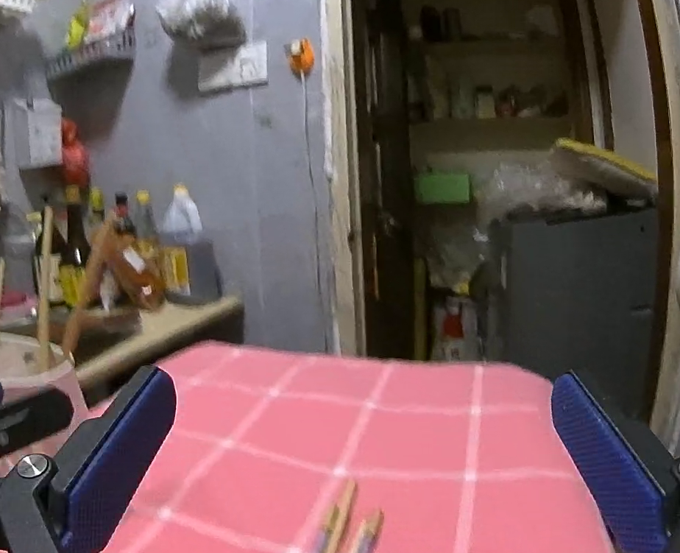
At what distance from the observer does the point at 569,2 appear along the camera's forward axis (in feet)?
5.32

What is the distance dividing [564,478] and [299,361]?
353 millimetres

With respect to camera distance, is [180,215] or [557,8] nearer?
[180,215]

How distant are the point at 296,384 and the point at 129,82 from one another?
90.8cm

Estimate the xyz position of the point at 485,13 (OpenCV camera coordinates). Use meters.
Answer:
(0.700, -1.262, 1.842)

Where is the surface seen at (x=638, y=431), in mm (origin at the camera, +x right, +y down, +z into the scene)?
(61, 34, 75)

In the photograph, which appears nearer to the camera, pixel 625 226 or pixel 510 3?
pixel 625 226

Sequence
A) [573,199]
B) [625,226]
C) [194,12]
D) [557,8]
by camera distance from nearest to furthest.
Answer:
[194,12]
[625,226]
[573,199]
[557,8]

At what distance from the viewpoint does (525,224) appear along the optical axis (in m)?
1.12

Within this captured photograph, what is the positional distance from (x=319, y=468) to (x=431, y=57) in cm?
205.8

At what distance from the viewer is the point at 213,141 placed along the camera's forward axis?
0.94 m

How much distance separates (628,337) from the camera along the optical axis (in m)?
1.09

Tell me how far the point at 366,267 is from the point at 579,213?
2.160ft

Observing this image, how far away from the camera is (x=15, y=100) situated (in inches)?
33.54

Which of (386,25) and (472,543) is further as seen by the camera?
(386,25)

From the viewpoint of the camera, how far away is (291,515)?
0.30m

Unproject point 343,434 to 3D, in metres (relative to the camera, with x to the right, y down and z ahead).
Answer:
(0.002, 0.148, 0.406)

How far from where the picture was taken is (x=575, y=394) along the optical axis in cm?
9.3

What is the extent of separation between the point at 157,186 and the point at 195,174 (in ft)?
0.39

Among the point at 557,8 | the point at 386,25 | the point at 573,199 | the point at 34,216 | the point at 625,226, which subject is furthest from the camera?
the point at 557,8

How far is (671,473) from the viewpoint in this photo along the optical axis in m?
0.06

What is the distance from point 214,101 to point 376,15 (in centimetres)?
93.6

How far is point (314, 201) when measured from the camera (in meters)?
0.90
